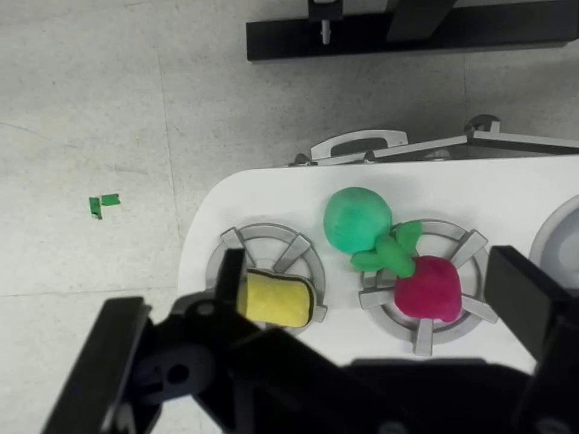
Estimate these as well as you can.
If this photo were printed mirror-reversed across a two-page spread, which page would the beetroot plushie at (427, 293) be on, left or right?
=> left
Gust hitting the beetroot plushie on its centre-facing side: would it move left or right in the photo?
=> right
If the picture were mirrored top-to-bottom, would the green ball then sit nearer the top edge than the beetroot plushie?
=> no
